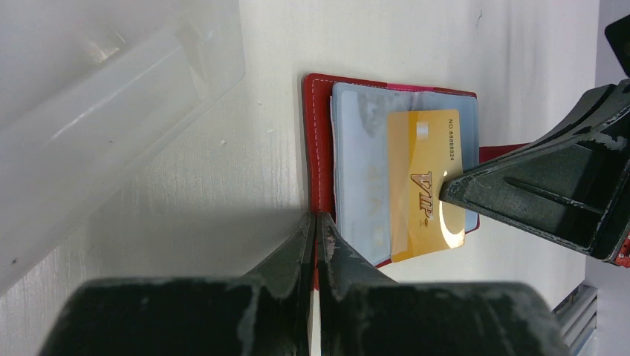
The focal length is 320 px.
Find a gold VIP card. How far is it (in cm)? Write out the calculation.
Pixel: (427, 222)
Endpoints: (421, 111), (429, 252)
Size in the image = √((429 − 421)² + (252 − 111)²) = 141 px
Physical size ≈ 8.3 cm
Distance = focal length × physical size ÷ size in the image = 320 × 8.3 ÷ 141 = 18.8 cm
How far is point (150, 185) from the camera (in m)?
0.107
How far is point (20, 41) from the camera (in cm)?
8.5
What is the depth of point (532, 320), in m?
0.031
